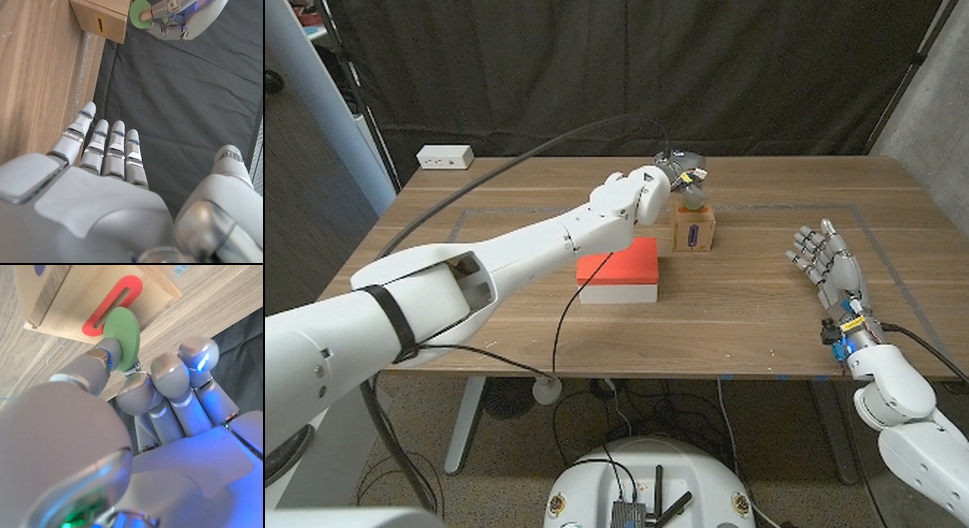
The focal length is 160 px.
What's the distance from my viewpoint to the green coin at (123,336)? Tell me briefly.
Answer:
Looking through the camera, the green coin at (123,336) is about 0.118 metres away.
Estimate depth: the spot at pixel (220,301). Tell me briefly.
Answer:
Measured from the camera, the spot at pixel (220,301) is 0.291 metres away.
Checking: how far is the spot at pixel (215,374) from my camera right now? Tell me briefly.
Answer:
The spot at pixel (215,374) sits 0.451 metres from the camera.
